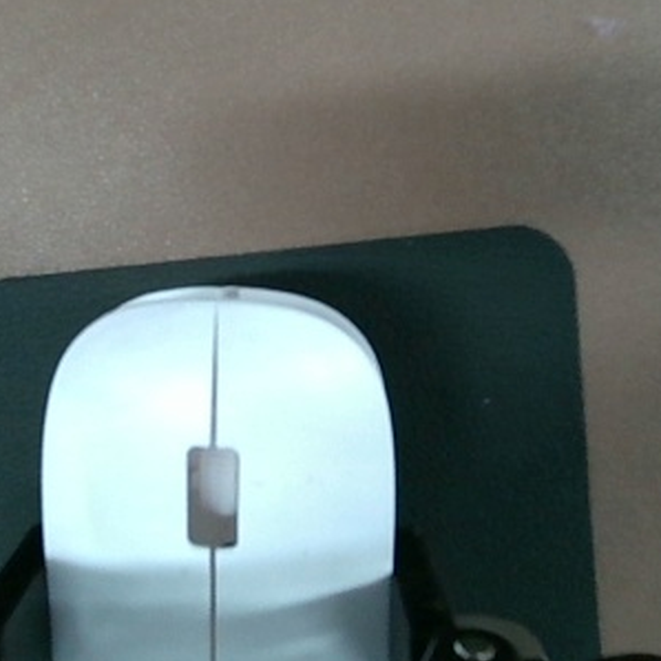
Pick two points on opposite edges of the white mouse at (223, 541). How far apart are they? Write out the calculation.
Actual span ~ 5.4 cm
Edges: (45, 541), (392, 541)
Apparent span = 392 - 45 = 347 px
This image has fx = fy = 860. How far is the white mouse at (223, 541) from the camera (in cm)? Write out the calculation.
Distance from the camera = focal length * actual span / apparent span = 860 * 5.4 / 347 = 13.4 cm
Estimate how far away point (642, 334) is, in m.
0.163
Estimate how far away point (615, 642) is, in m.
0.169
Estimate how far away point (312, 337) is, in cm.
13.0
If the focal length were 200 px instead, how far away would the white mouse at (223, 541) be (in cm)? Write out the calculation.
Distance from the camera = focal length * actual span / apparent span = 200 * 5.4 / 347 = 3.1 cm
